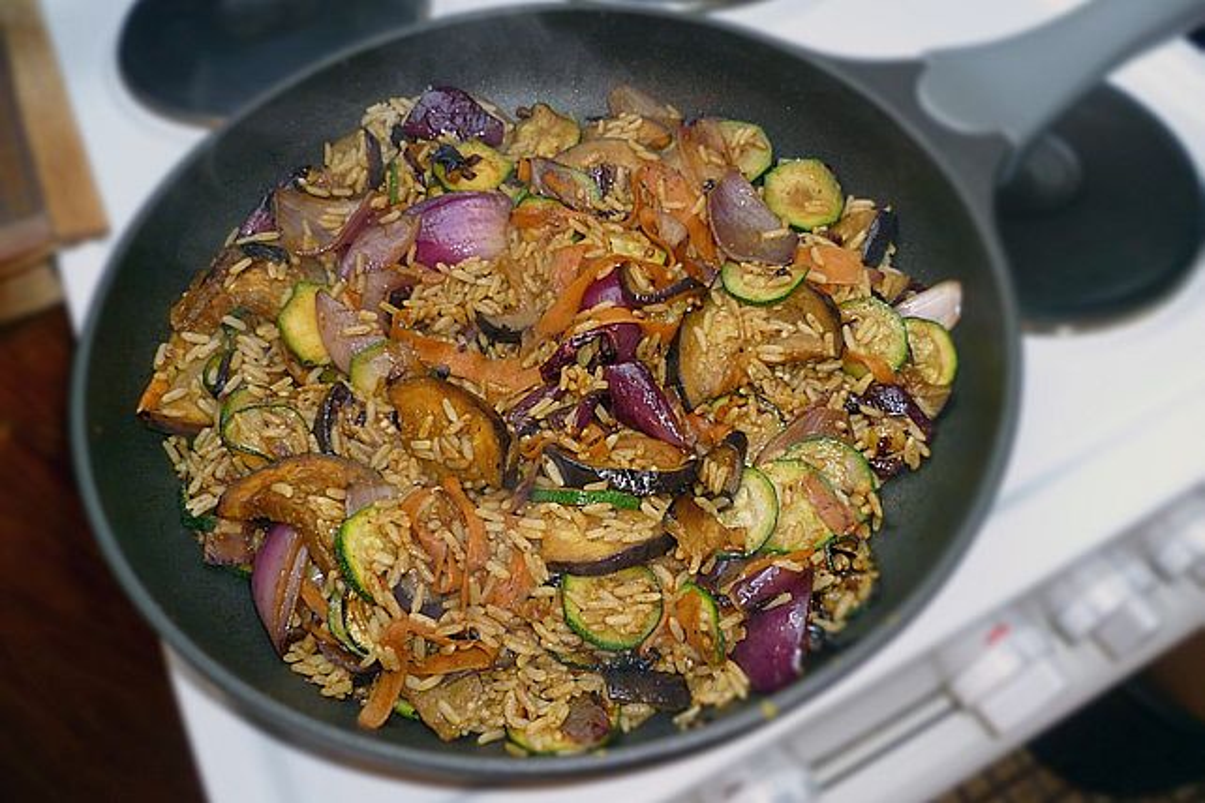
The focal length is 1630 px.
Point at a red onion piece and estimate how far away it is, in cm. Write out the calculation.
Position in the image: (278, 580)
Edge pixels: (273, 646), (284, 524)
Size in the image = √((284 - 273)² + (646 - 524)²) = 122 px
True size ≈ 3.4 cm
Distance from the camera = focal length · true size / size in the image = 1630 · 3.4 / 122 = 45.4 cm
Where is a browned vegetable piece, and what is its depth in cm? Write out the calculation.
Position in the image: (729, 344)
Edge pixels: (671, 366), (838, 314)
Size in the image = √((838 - 671)² + (366 - 314)²) = 175 px
True size ≈ 5.2 cm
Distance from the camera = focal length · true size / size in the image = 1630 · 5.2 / 175 = 48.4 cm
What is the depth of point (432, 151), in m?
0.515
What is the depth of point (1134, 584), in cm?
48.6
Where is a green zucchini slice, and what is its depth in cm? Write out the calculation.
Position in the image: (599, 614)
Edge pixels: (562, 605), (661, 610)
Size in the image = √((661 - 562)² + (610 - 605)²) = 99 px
True size ≈ 2.8 cm
Distance from the camera = focal length · true size / size in the image = 1630 · 2.8 / 99 = 46.1 cm
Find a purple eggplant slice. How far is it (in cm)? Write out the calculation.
Position in the image: (597, 550)
Edge pixels: (541, 552), (672, 546)
Size in the image = √((672 - 541)² + (552 - 546)²) = 131 px
True size ≈ 3.7 cm
Distance from the camera = focal length · true size / size in the image = 1630 · 3.7 / 131 = 46.0 cm
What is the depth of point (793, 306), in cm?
49.4
